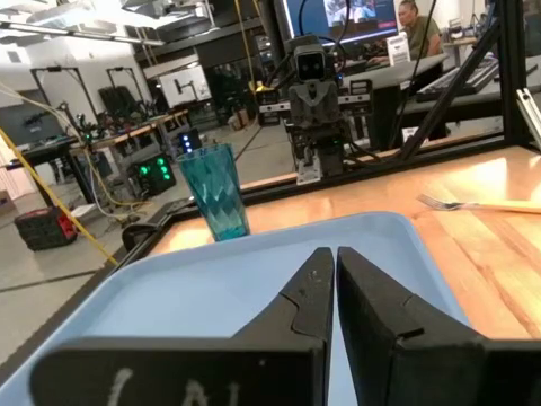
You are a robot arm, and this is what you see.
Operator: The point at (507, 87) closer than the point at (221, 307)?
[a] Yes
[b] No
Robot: b
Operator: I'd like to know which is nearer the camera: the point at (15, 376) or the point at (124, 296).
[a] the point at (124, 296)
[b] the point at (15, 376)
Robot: b
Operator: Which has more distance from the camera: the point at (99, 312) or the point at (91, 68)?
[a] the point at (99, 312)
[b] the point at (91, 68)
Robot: b
